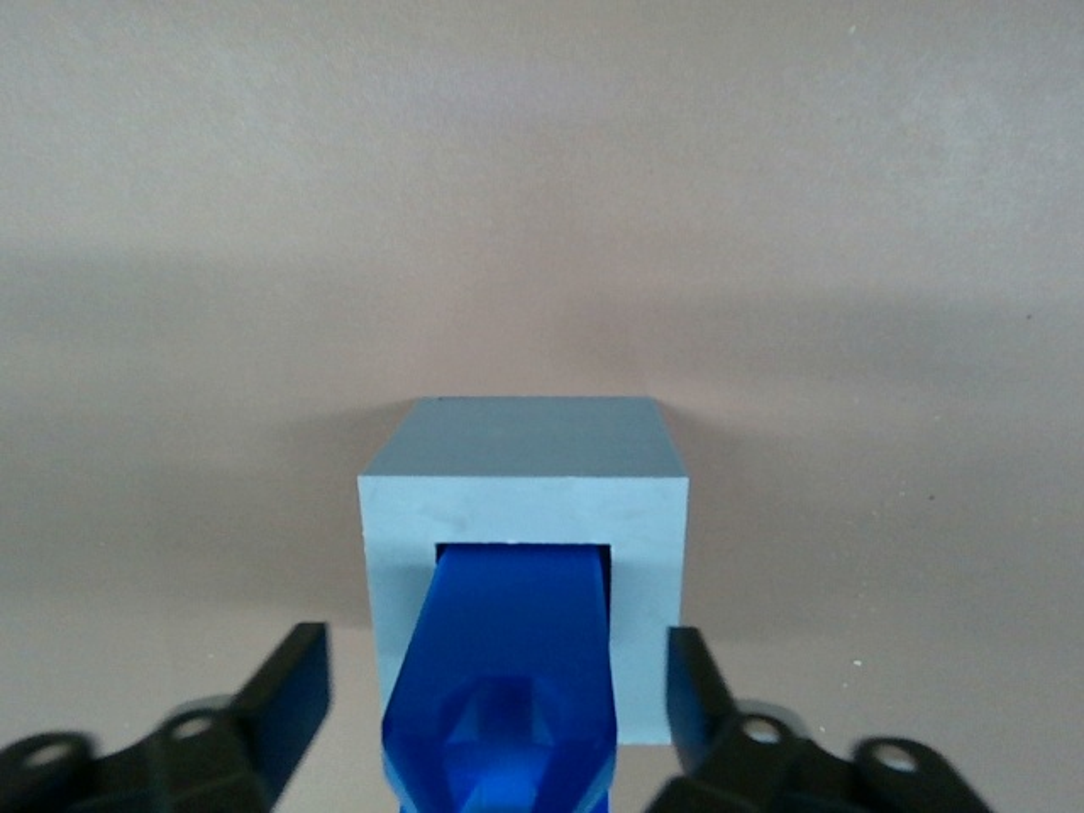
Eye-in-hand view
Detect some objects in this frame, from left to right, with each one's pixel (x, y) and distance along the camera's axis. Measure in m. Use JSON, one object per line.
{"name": "blue plastic block", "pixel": [502, 698], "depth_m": 0.133}
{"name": "light blue box", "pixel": [597, 471], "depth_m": 0.182}

